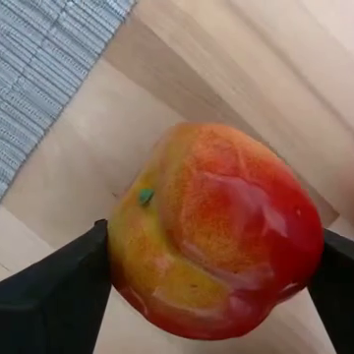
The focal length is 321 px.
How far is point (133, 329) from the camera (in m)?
0.141
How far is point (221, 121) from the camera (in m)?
0.128
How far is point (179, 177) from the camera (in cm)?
8.2
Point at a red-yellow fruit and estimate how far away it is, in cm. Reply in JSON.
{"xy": [212, 231], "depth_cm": 7.9}
